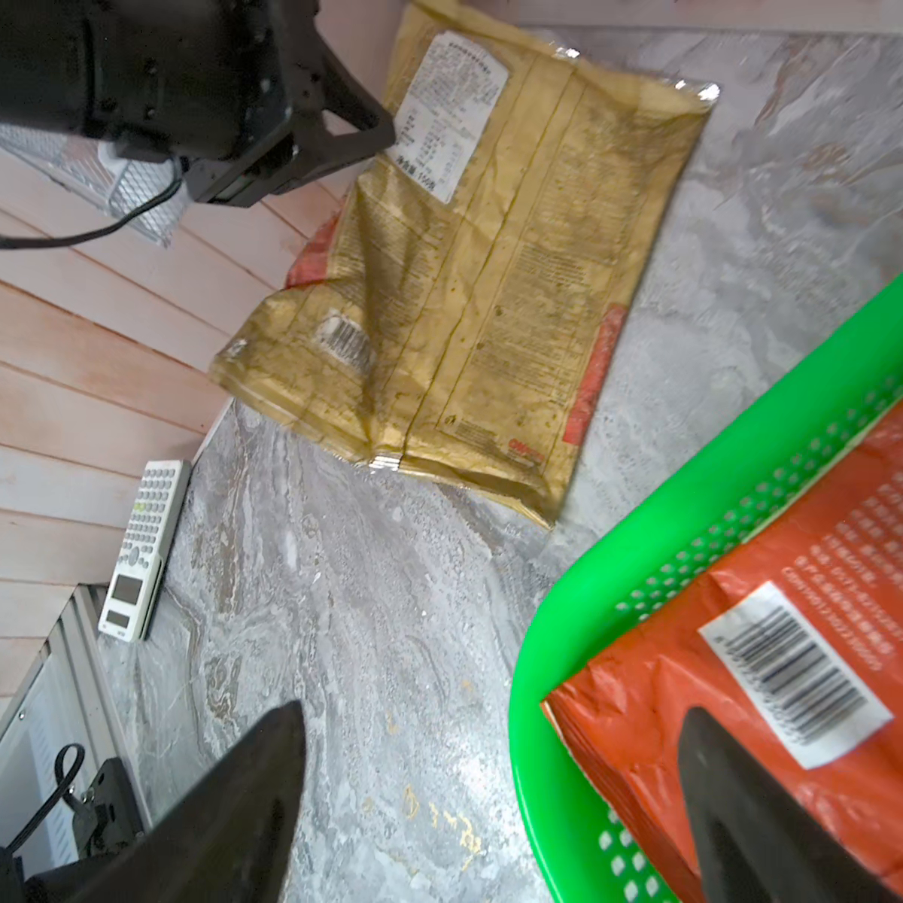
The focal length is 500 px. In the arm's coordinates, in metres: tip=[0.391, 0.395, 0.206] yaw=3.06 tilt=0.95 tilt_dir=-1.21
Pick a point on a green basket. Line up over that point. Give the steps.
Green basket: at (747, 475)
Spot straight below the gripper: (642, 697)
Gap right in the image ≈ 0.044 m
Gap up in the image ≈ 0.066 m
Image right, in the arm's axes = (cos(yaw), sin(yaw)) = (cos(3.06), sin(3.06)) = (-0.997, 0.082)
Image up, in the arm's axes = (-sin(yaw), cos(yaw)) = (-0.082, -0.997)
Move = gap right × image right + gap up × image up = 0.044 × (-0.997, 0.082) + 0.066 × (-0.082, -0.997) = (-0.049, -0.062) m
New position = tip + move = (0.391, 0.395) + (-0.049, -0.062) = (0.342, 0.333) m
Distance to move = √((-0.049)² + (-0.062)²) = 0.079 m
Lined up before moving (within 0.02 m)? 0.079 ≥ 0.02, so no
